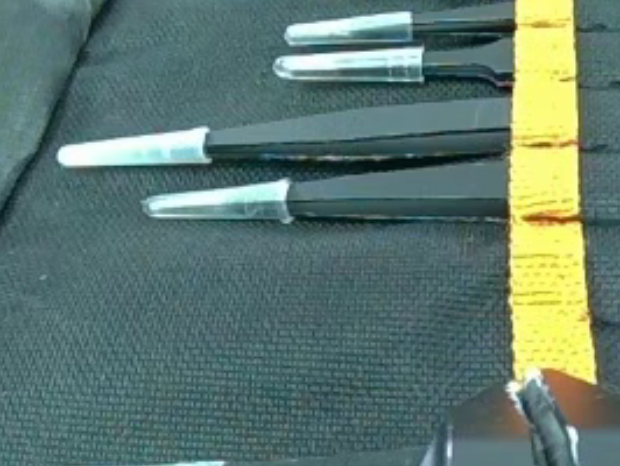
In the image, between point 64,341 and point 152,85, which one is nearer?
point 64,341

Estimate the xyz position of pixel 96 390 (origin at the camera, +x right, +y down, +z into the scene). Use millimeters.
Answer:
(-28, 21, 127)

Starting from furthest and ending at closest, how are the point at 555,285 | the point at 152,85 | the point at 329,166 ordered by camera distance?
the point at 152,85
the point at 329,166
the point at 555,285

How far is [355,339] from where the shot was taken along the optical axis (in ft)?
0.405

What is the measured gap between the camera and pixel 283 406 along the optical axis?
0.119m

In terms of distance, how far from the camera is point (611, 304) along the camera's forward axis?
0.385 feet

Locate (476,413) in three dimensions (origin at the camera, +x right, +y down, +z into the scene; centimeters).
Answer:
(1.6, 1.7, 8.6)

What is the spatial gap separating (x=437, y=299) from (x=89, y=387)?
0.159 ft

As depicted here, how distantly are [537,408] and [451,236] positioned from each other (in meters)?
0.045

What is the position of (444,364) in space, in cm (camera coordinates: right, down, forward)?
(1.8, 1.7, 11.8)

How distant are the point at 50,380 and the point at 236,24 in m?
0.087

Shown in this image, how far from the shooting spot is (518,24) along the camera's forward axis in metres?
0.164

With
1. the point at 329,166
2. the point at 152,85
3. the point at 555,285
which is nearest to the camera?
the point at 555,285

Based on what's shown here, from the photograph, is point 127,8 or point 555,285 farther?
point 127,8

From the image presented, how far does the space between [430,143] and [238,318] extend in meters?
0.042

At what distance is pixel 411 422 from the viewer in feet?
0.376

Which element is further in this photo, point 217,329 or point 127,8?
point 127,8

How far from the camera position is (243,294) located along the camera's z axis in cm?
13.4

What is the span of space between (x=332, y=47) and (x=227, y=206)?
47mm

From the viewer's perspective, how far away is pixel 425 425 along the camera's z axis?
4.50 inches

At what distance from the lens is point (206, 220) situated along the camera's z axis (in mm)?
148

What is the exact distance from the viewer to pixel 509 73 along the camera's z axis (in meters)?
0.156
